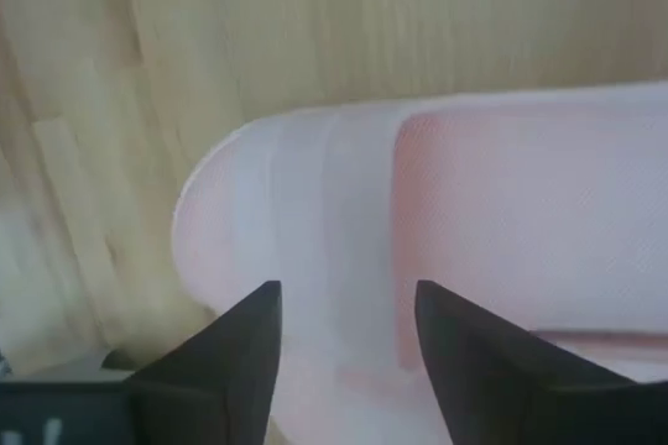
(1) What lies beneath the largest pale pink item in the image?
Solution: A light wood-grained surface lies beneath the pale pink item.
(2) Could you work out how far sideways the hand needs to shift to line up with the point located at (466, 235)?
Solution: 48 millimeters to the right
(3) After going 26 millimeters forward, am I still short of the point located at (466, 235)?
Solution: Yes
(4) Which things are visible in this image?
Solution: A pale pink and white item, a light wooden surface and the dark jaws of a gripper are visible.
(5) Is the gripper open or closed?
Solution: The gripper is open.
